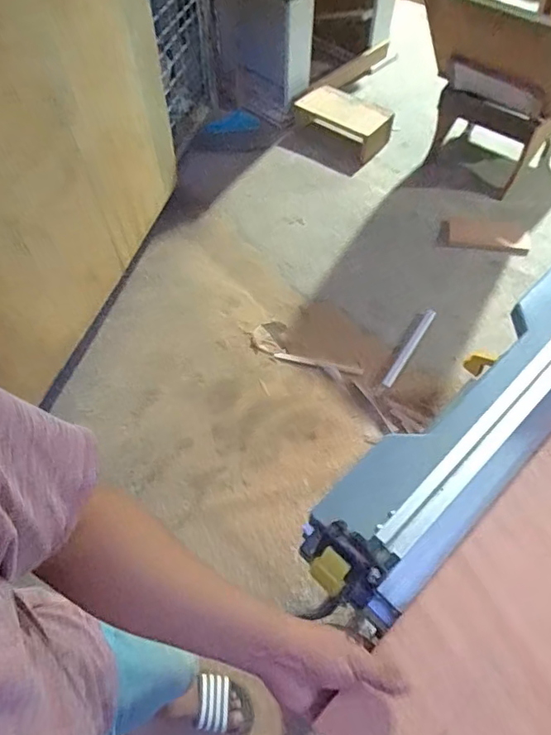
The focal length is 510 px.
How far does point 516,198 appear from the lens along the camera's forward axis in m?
1.876

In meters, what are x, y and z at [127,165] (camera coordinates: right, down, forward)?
(-0.476, -0.647, 1.615)

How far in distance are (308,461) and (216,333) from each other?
1.863 feet

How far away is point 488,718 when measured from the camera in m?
0.457

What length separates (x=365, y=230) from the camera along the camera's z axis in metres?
1.831

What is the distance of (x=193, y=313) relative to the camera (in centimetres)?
185.7

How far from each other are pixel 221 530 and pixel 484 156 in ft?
5.311

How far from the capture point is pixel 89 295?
156.9cm

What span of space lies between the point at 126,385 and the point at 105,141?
0.762 metres

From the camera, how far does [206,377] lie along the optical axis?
5.602ft

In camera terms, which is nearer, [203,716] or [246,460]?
[203,716]

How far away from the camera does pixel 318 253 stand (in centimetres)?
199.9

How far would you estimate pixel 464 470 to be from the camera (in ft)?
1.715

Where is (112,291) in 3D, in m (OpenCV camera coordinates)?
(-0.548, -0.253, 1.678)

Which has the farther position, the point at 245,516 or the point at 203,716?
the point at 245,516

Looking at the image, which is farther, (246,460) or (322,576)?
(246,460)

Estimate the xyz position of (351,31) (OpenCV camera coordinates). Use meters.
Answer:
(0.306, -1.383, 2.140)

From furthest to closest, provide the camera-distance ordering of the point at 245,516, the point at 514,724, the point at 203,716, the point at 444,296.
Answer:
1. the point at 444,296
2. the point at 245,516
3. the point at 203,716
4. the point at 514,724

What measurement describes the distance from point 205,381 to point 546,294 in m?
1.143

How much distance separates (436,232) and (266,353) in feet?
2.299

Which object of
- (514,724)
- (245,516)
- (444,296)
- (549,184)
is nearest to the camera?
(514,724)

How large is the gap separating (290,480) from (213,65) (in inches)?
60.84

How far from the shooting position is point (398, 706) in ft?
1.503
